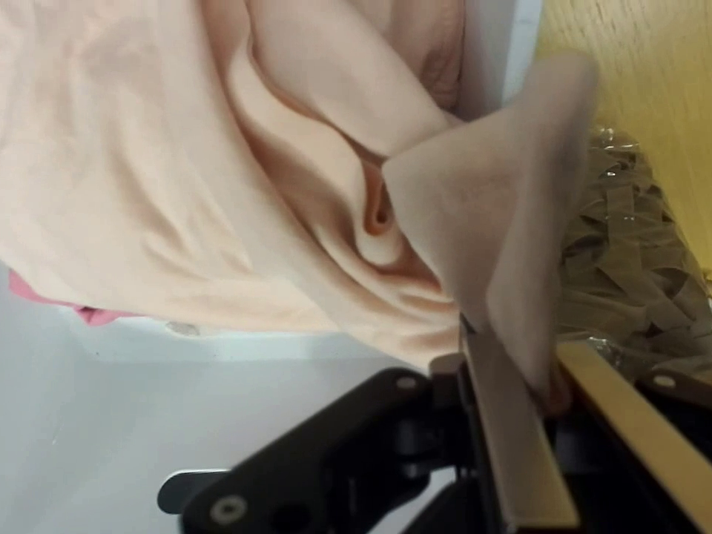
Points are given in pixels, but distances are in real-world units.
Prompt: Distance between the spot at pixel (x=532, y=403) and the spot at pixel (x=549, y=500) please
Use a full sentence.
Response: The 3D distance between the spot at pixel (x=532, y=403) and the spot at pixel (x=549, y=500) comes to 3.1 centimeters.

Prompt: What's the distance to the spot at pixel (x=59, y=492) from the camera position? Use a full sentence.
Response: The range from the camera to the spot at pixel (x=59, y=492) is 38.8 centimeters.

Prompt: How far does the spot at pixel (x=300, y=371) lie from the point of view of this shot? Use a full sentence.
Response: Measured from the camera, the spot at pixel (x=300, y=371) is 44.0 centimeters away.

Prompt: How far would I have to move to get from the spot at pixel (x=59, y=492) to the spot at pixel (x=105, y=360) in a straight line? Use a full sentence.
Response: Measured point to point, the spot at pixel (x=59, y=492) and the spot at pixel (x=105, y=360) are 10.2 centimeters apart.

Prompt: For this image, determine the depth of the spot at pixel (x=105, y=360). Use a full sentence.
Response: Along the camera's viewing axis, the spot at pixel (x=105, y=360) is 45.3 centimeters out.

